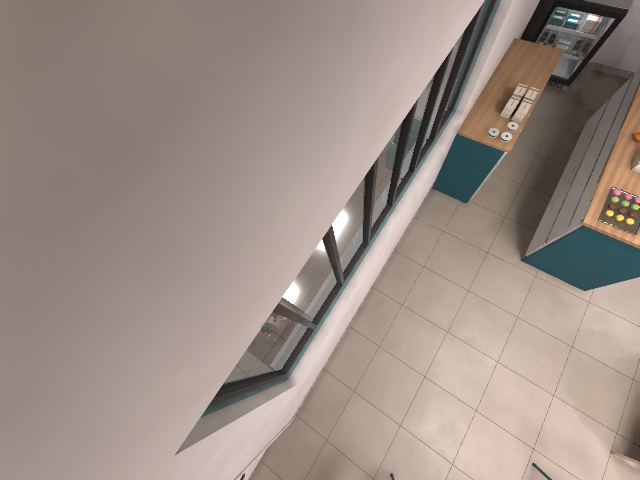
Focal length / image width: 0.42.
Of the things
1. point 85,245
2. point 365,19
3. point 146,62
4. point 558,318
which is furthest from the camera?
point 558,318

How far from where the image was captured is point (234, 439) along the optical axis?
0.889m

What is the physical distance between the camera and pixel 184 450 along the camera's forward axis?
0.554 meters

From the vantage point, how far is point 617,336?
2405 mm

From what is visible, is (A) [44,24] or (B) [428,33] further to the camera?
(B) [428,33]

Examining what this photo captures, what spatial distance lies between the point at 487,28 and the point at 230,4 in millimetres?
1886

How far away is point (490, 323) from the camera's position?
2.566m

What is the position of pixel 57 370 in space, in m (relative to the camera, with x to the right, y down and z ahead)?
(-0.207, 0.103, 0.222)

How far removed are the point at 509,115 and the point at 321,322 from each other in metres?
2.219

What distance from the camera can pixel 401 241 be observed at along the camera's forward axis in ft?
9.690

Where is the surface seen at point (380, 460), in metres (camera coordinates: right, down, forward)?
(0.497, 1.811, 2.305)

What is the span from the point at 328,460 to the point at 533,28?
522.3 centimetres

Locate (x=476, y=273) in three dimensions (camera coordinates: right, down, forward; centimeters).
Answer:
(152.8, 32.7, 274.0)

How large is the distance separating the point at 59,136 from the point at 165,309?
195 millimetres

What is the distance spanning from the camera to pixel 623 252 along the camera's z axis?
1957 mm

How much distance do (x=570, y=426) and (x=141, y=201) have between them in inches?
129.71

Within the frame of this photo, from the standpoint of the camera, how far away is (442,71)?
1.184 metres

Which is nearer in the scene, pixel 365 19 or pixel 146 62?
pixel 146 62

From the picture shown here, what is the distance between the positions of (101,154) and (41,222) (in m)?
0.052

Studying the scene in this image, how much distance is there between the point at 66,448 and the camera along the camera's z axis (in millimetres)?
273

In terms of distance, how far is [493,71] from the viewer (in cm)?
250.8

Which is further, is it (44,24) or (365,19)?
(365,19)

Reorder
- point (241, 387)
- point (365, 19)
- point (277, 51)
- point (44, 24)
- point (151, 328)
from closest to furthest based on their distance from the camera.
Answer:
point (44, 24) → point (277, 51) → point (151, 328) → point (365, 19) → point (241, 387)
